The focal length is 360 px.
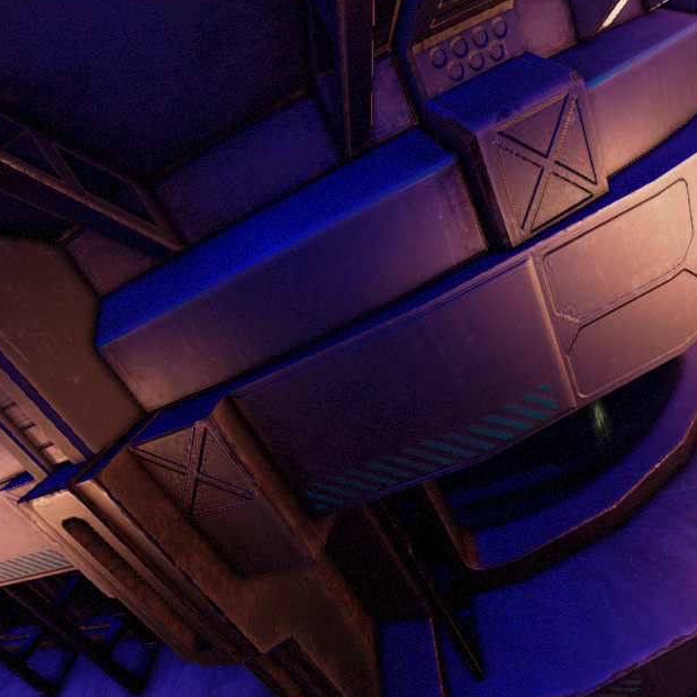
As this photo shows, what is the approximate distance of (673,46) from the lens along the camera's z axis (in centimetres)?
148

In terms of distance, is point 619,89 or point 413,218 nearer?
point 413,218

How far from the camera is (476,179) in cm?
116

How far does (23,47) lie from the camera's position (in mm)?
710

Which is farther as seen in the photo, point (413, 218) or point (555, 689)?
point (555, 689)

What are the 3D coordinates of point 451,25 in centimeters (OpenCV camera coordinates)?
(33, -102, 114)

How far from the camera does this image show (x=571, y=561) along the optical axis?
2.35 m

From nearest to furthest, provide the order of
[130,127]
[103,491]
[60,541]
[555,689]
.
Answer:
[130,127]
[103,491]
[60,541]
[555,689]

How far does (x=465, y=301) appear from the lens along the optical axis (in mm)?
1145

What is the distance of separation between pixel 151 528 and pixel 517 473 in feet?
7.05

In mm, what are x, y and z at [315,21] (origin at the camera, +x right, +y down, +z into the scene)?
(-85, -841, 920)

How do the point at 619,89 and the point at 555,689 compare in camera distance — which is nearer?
the point at 619,89

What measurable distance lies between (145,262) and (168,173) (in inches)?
13.5

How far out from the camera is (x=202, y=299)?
1.24 metres

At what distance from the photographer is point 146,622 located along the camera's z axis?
1475 mm

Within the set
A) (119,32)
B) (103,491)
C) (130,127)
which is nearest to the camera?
(119,32)

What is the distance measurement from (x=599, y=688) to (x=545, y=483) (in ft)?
3.35

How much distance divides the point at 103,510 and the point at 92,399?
0.39 m

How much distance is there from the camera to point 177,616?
1.48m

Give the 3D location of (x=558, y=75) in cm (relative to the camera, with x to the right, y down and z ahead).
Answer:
(67, -87, 115)

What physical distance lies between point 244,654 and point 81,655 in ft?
11.7

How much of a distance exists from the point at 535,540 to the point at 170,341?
8.12 feet

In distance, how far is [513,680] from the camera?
2067 millimetres
